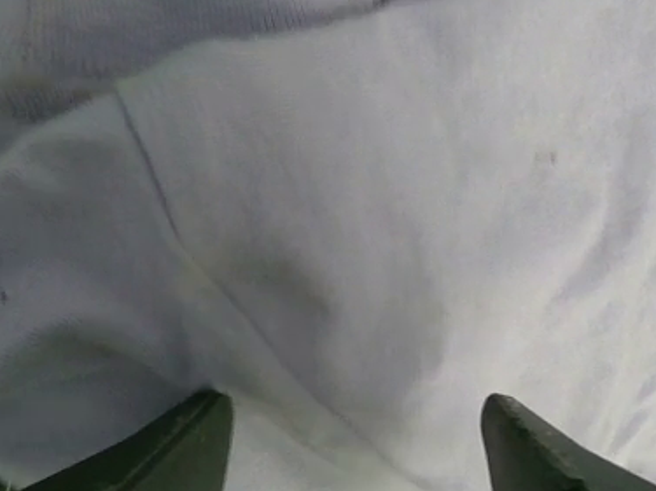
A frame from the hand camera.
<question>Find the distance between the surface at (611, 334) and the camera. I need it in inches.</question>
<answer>8.2 in</answer>
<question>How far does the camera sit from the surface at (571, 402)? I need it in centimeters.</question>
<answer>20.7 cm</answer>
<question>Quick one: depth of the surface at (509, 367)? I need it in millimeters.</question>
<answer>191 mm</answer>
